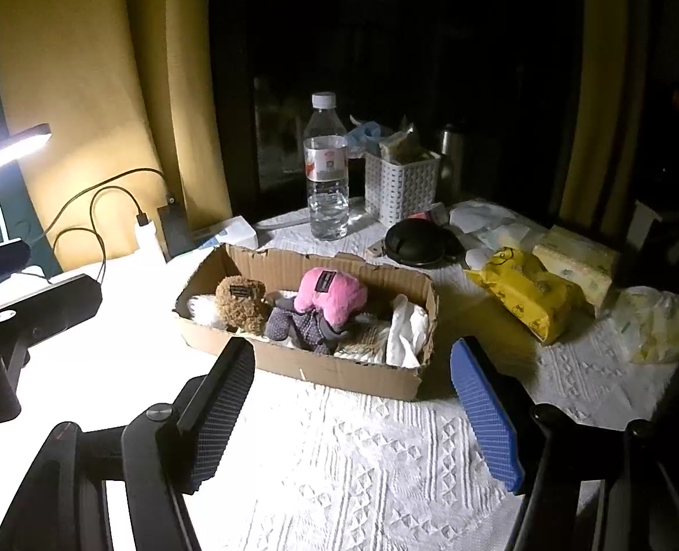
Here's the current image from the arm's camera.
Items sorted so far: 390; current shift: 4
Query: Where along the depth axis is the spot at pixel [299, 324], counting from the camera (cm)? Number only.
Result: 37
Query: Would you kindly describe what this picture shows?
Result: A two-jawed gripper faces a table with a white patterned cloth, where an open cardboard box of soft items sits in front of a water bottle, a white basket and various packets, with yellow curtains behind.
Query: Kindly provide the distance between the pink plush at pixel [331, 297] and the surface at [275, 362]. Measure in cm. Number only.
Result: 8
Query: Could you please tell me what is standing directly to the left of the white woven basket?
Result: It is a clear plastic bottle with a white cap.
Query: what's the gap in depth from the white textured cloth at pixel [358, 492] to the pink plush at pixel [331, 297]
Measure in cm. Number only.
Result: 9
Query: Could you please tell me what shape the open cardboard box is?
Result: The cardboard box is rectangular.
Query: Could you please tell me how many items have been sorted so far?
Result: 390 items
